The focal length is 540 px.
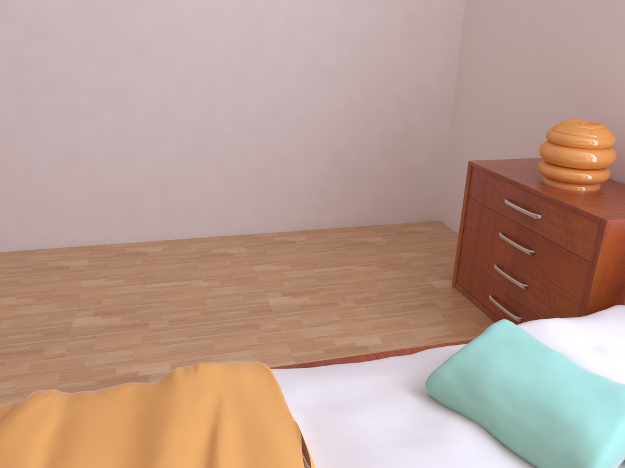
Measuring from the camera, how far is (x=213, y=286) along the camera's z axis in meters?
2.55

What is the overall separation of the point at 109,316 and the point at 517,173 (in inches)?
70.4

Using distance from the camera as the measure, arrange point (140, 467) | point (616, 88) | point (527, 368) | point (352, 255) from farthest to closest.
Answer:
point (352, 255), point (616, 88), point (527, 368), point (140, 467)

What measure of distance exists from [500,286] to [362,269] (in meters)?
0.75

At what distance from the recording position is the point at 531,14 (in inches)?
100

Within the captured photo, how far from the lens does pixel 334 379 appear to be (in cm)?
138

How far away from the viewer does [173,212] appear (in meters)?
3.03

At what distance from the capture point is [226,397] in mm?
1274

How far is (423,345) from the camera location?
6.98 ft

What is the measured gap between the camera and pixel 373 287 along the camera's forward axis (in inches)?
102

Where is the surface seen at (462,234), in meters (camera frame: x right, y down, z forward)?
(0.70, 0.00, 2.51)

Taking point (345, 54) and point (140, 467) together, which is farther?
point (345, 54)

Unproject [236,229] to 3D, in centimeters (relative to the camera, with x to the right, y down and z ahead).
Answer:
(-45, -3, 317)

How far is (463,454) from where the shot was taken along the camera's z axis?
1.14 m

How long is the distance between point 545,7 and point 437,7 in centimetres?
72

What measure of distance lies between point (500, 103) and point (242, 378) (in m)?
2.15

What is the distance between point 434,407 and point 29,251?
2.41m

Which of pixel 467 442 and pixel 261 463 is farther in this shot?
pixel 467 442

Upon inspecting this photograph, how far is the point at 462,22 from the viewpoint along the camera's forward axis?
3105 millimetres

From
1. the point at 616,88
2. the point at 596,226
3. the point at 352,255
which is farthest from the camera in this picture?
the point at 352,255

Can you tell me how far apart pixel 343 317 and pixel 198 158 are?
126 centimetres

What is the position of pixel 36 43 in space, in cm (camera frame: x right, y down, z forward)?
(-131, -90, 256)
